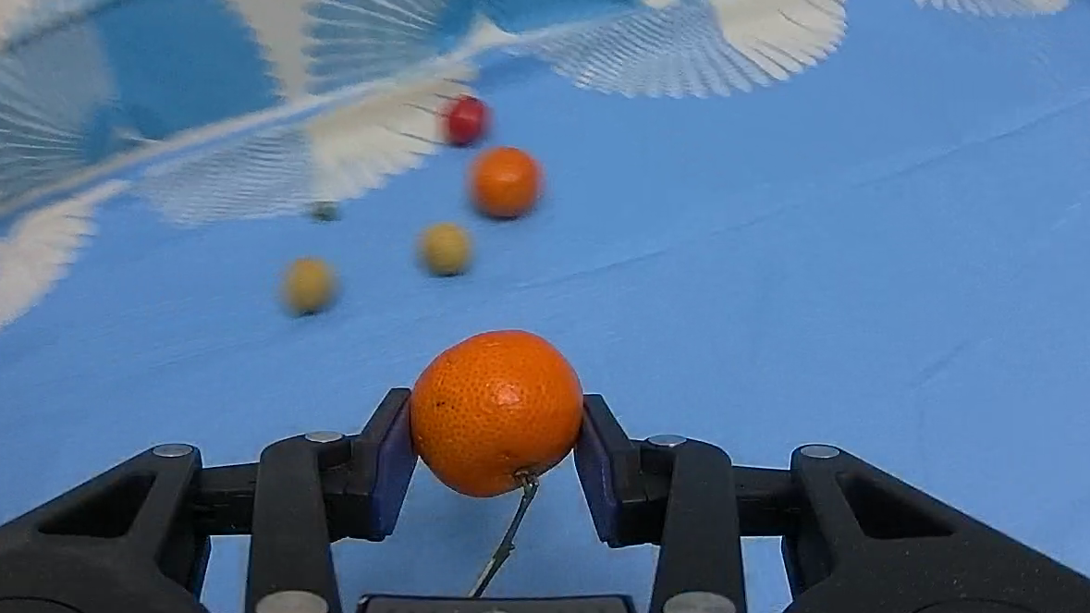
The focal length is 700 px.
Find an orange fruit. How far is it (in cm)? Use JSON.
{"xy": [496, 409], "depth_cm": 12.0}
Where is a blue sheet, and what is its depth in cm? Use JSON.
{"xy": [953, 254], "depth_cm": 28.4}
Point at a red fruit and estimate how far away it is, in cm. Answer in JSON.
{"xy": [465, 116], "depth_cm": 42.5}
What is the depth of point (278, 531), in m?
0.072
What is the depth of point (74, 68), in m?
0.452
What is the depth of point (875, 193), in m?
0.325
